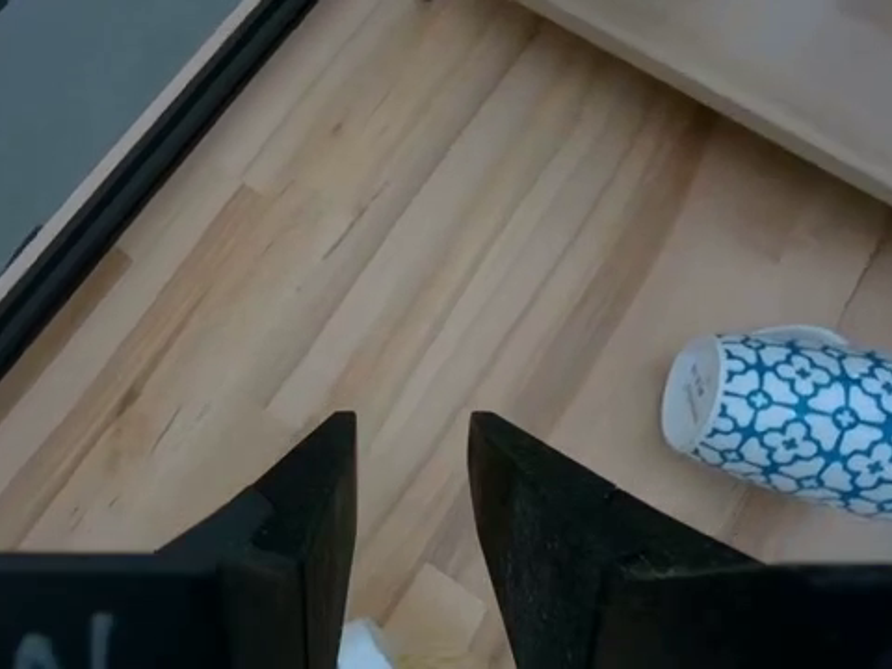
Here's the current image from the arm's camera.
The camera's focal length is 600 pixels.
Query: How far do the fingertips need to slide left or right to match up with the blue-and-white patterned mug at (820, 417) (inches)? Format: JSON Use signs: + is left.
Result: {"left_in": -7.7}
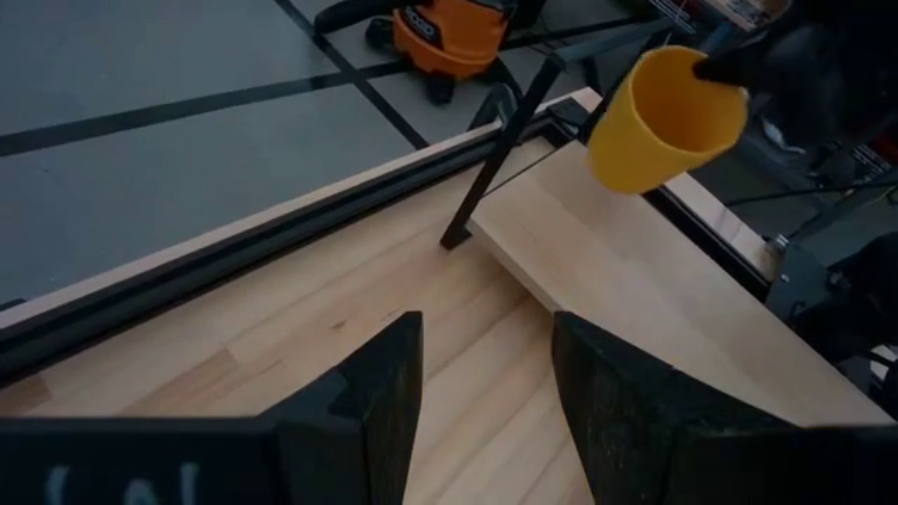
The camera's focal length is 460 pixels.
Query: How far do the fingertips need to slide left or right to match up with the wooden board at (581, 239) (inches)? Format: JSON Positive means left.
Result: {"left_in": -3.9}
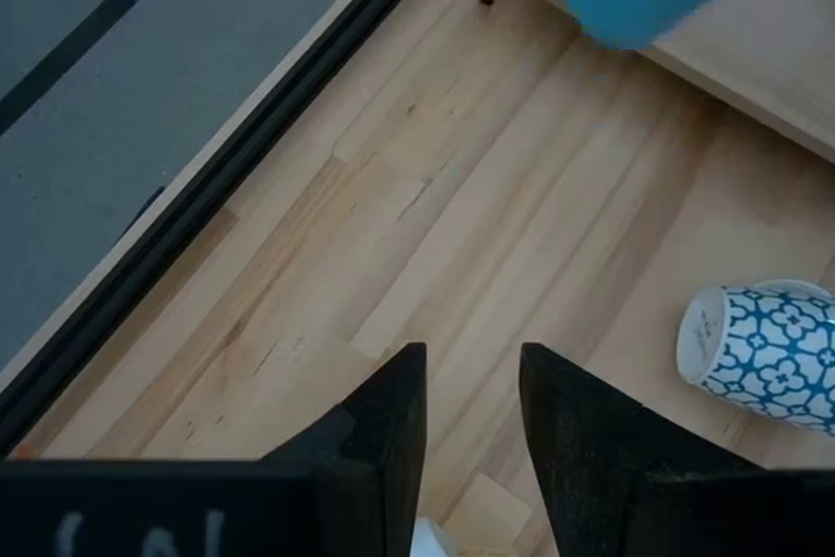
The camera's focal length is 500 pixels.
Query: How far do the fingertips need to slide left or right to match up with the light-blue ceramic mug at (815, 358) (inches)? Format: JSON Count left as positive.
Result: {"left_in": -7.7}
